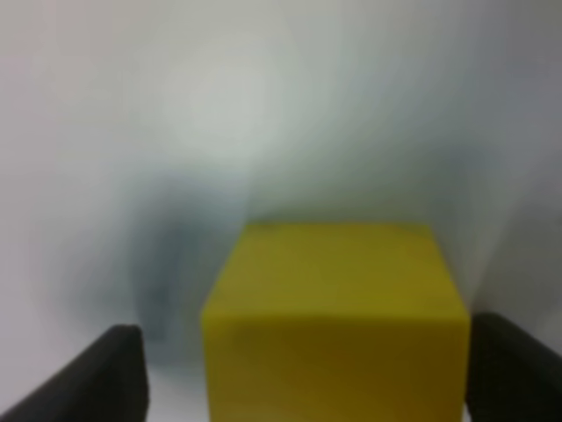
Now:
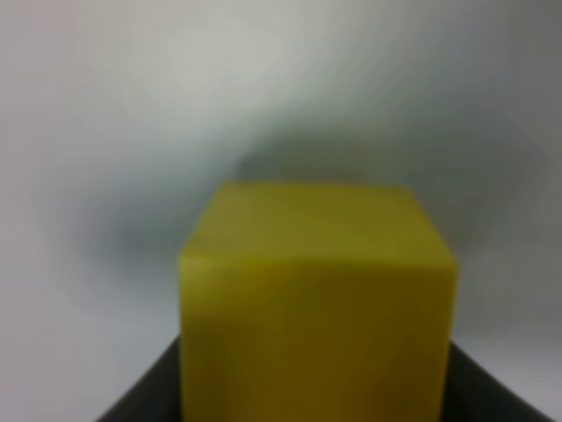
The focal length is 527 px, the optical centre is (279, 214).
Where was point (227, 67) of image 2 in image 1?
[92, 161]
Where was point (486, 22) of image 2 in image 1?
[322, 126]
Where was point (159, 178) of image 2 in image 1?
[34, 263]
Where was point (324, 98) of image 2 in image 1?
[184, 191]
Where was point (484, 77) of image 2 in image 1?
[326, 175]
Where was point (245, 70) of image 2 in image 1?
[108, 165]
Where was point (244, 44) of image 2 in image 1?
[106, 141]
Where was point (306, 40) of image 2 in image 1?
[162, 139]
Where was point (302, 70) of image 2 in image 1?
[161, 165]
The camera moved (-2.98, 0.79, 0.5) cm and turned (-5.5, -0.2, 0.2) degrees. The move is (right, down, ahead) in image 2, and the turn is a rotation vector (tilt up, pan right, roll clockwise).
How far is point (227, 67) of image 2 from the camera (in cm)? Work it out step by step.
Match in image 1: (92, 161)
Lens distortion: small
With the camera's turn undone = (92, 161) rotated by (5.5, 0.2, -0.2) degrees = (91, 110)
Parallax in x = 91 - 227 = -136 px
Pixels from centre = 91 - 279 = -188 px
Depth = (focal length × move right - pixels from centre × move ahead) / parallax = (527 × (-2.98) - (-188) × 0.5) / (-136) = (-1570.46 - (-94)) / (-136) = -1476.46 / (-136) = 10.9 cm
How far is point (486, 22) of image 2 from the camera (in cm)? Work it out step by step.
Match in image 1: (322, 126)
Lens distortion: small
With the camera's turn undone = (322, 126) rotated by (5.5, 0.2, -0.2) degrees = (324, 73)
Parallax in x = 324 - 486 = -162 px
Pixels from centre = 324 - 279 = 45 px
Depth = (focal length × move right - pixels from centre × move ahead) / parallax = (527 × (-2.98) - 45 × 0.5) / (-162) = (-1570.46 - 22.5) / (-162) = -1592.96 / (-162) = 9.8 cm
